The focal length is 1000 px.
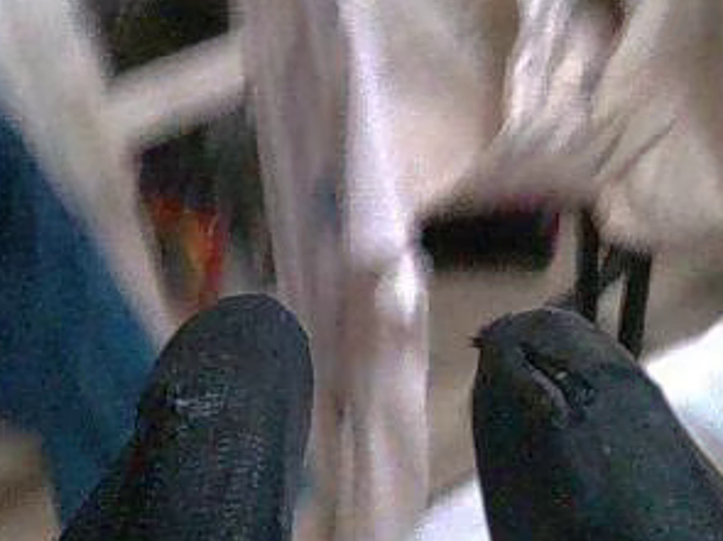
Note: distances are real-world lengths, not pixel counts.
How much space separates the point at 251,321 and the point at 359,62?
20.86 inches

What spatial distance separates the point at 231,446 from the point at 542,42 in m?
0.70

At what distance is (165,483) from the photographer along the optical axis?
0.221 ft

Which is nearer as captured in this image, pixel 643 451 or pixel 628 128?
pixel 643 451

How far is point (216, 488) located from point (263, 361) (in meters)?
0.02

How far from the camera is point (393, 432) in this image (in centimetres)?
71.3

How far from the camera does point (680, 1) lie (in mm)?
795

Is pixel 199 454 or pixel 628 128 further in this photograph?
pixel 628 128

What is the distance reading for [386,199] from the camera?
1.937ft

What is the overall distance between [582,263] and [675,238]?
10.9cm

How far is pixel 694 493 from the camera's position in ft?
0.22

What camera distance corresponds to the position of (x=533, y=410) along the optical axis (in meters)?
0.08

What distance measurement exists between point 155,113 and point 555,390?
1064 millimetres

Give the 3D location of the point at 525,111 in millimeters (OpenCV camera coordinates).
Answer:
(121, -116, 740)

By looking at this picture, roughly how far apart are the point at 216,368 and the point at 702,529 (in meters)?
0.04

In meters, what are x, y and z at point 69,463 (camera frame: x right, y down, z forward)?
(-0.199, 0.133, 0.662)

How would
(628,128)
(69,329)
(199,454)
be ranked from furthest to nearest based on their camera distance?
(628,128) > (69,329) > (199,454)

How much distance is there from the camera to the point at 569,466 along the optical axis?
72mm

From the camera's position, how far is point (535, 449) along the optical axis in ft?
0.25

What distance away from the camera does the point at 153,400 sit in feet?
0.25

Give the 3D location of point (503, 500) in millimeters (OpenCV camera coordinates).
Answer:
(12, 20, 88)

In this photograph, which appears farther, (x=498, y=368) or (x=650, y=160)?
(x=650, y=160)

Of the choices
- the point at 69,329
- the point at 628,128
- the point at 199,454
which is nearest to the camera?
the point at 199,454
